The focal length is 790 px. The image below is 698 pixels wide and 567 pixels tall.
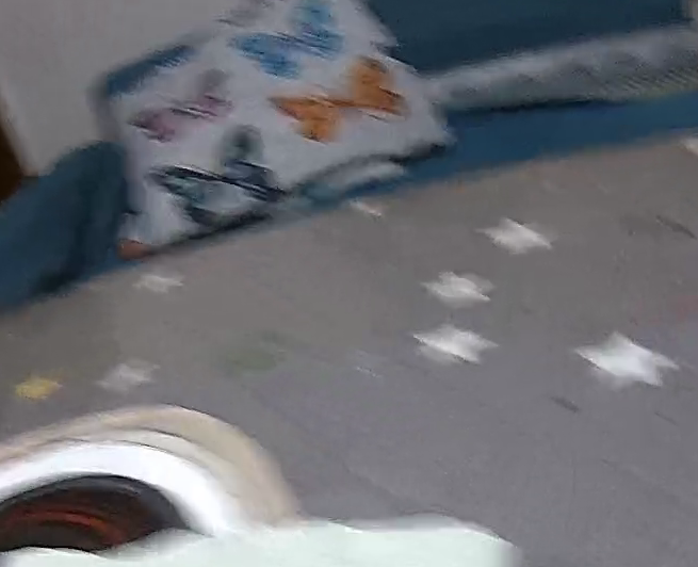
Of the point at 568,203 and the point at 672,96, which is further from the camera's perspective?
the point at 672,96

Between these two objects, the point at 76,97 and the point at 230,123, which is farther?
the point at 76,97

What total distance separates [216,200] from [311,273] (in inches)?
44.33

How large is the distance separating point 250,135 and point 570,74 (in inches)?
27.12

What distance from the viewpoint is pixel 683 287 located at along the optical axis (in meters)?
0.30

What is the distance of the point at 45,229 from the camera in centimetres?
163.8

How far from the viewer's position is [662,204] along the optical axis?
0.38 meters

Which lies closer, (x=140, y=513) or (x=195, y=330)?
(x=140, y=513)

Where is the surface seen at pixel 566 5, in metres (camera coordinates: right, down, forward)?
(0.445, -0.628, 1.621)

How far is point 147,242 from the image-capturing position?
159.7 centimetres

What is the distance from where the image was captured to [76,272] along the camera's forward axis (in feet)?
5.49

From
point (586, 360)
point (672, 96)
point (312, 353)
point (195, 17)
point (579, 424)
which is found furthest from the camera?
point (195, 17)

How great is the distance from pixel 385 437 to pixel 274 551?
99 millimetres

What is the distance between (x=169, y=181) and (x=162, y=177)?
0.084ft

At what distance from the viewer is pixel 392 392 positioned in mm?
305

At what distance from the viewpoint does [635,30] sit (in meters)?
1.61

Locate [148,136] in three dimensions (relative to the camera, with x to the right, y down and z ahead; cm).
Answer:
(-42.7, -32.7, 164.9)

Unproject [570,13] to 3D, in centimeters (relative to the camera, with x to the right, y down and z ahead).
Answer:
(45.6, -61.2, 162.5)

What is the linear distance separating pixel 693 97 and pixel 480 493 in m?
1.50

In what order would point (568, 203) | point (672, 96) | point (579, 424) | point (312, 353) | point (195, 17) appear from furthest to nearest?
1. point (195, 17)
2. point (672, 96)
3. point (568, 203)
4. point (312, 353)
5. point (579, 424)

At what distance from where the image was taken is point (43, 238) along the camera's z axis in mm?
1617

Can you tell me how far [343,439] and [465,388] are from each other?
49 millimetres

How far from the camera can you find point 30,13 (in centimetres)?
196.8
